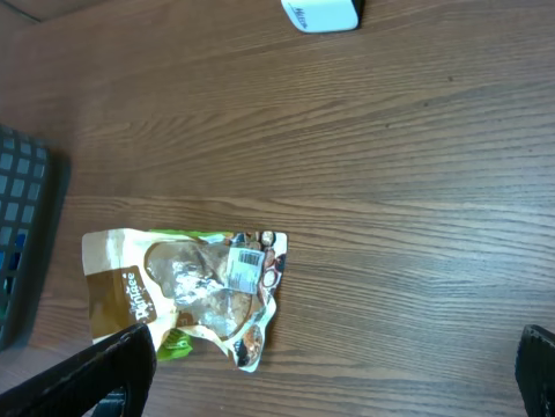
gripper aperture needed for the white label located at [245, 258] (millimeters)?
approximately 41 millimeters
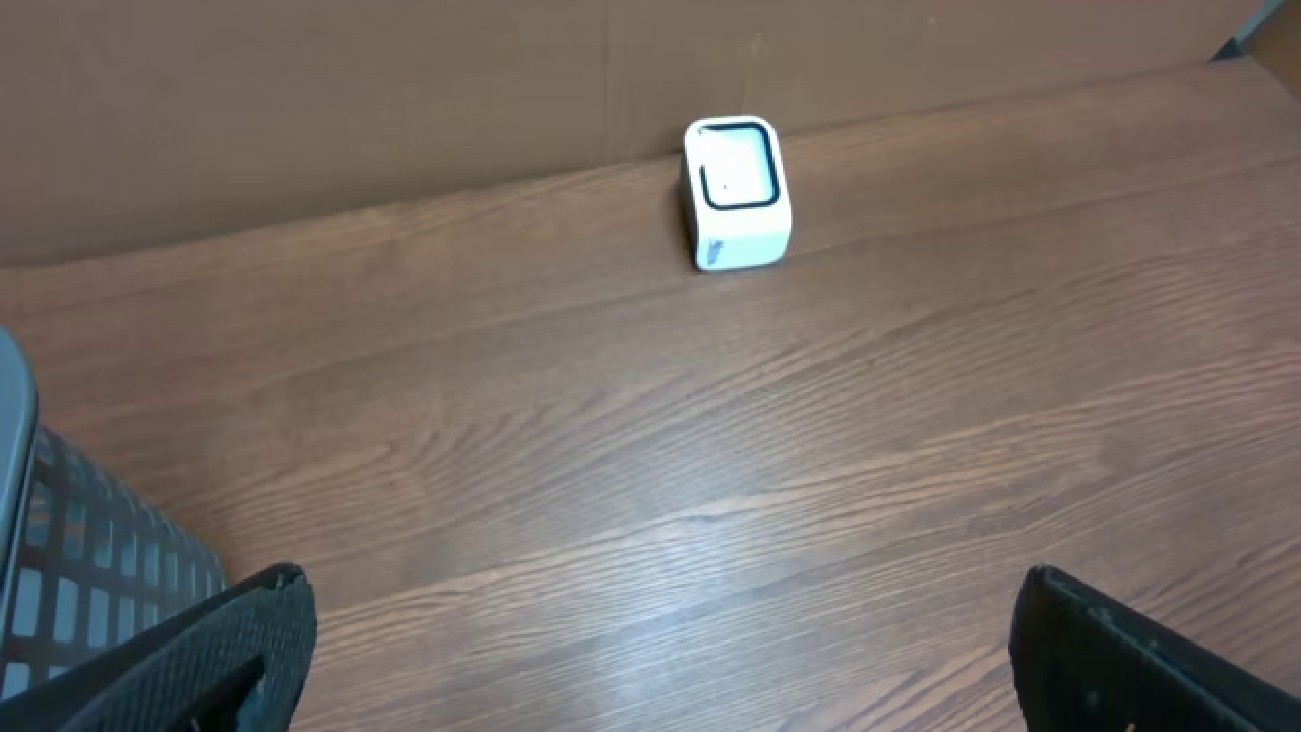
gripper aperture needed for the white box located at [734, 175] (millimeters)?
approximately 96 millimeters
